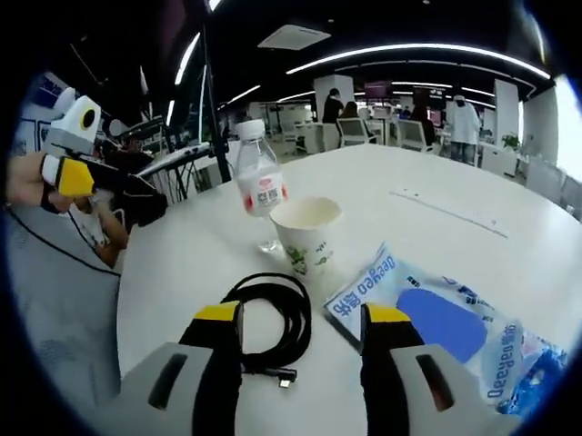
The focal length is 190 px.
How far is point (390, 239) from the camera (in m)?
0.260
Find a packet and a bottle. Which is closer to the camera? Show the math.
Packet: at (428, 323), depth ~ 12.7 cm
Bottle: at (257, 186), depth ~ 21.5 cm
Compare the depths: 12.7 < 21.5
Answer: packet
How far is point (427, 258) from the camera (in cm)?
21.2
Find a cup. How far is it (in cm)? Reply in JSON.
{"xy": [306, 232], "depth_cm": 16.8}
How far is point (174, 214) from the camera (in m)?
0.443
